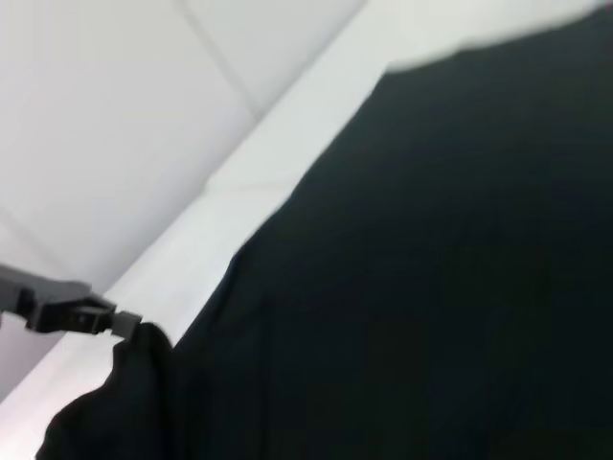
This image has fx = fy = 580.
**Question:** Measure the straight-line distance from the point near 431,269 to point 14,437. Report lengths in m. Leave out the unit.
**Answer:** 0.502

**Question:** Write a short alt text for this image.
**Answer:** Blurry, tilted view of black material against a pale background, with a dark gripper tip at the left.

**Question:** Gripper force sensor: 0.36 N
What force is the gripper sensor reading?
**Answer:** The gripper force sensor reads 0.36 N.

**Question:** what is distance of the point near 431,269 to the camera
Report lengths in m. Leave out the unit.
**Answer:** 0.439

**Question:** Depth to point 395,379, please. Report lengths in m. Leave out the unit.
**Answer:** 0.382

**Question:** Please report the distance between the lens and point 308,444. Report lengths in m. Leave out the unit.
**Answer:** 0.387

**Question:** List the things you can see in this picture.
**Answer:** A large piece of black material, a dark gripper finger at the left edge, and a pale surface with faint lines.

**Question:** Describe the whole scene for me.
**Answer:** A large, dark, fabric-like mass fills much of the view, with a bright white area beside it. Behind that is a pale grey surface crossed by faint lines, and part of a dark gripper reaches in from the left. The picture is rather blurry and looks tilted.

